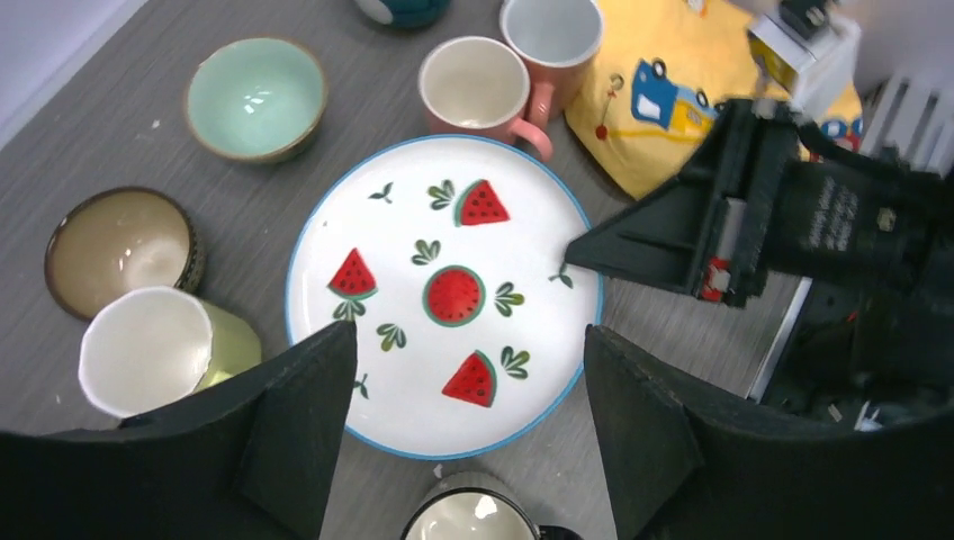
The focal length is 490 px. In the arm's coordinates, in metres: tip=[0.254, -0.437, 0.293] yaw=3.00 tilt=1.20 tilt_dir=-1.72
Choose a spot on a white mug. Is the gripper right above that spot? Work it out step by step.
White mug: pixel (468, 511)
Going straight down, the gripper lands at: (469, 383)
Gap right in the image ≈ 0.000 m
Gap up in the image ≈ -0.076 m
Image right, in the arm's axes = (cos(yaw), sin(yaw)) = (cos(3.00), sin(3.00)) = (-0.990, 0.141)
Image up, in the arm's axes = (-sin(yaw), cos(yaw)) = (-0.141, -0.990)
Move = gap right · image right + gap up · image up = 0.000 · (-0.990, 0.141) + (-0.076) · (-0.141, -0.990) = (0.011, 0.075) m
Goal = tip + move = (0.254, -0.437) + (0.011, 0.075) = (0.265, -0.362) m
Distance to move = √(0.011² + 0.075²) = 0.076 m
Lined up (within 0.02 m)? 0.076 ≥ 0.02, so no
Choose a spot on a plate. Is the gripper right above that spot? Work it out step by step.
Plate: pixel (439, 233)
Going straight down, the gripper lands at: (469, 383)
Gap right in the image ≈ -0.020 m
Gap up in the image ≈ 0.095 m
Image right, in the arm's axes = (cos(yaw), sin(yaw)) = (cos(3.00), sin(3.00)) = (-0.990, 0.141)
Image up, in the arm's axes = (-sin(yaw), cos(yaw)) = (-0.141, -0.990)
Move = gap right · image right + gap up · image up = -0.020 · (-0.990, 0.141) + 0.095 · (-0.141, -0.990) = (0.006, -0.097) m
Goal = tip + move = (0.254, -0.437) + (0.006, -0.097) = (0.260, -0.534) m
Distance to move = √(0.006² + (-0.097)²) = 0.097 m
Lined up (within 0.02 m)? 0.097 ≥ 0.02, so no
